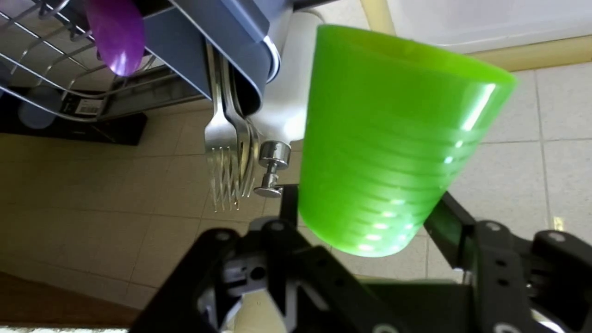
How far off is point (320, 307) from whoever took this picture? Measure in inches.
3
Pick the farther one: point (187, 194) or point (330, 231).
point (187, 194)
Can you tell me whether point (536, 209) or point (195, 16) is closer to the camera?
point (195, 16)
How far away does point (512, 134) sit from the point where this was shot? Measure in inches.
15
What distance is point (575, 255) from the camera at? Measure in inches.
4
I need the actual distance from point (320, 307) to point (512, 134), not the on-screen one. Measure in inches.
15
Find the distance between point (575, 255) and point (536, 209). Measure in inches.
11
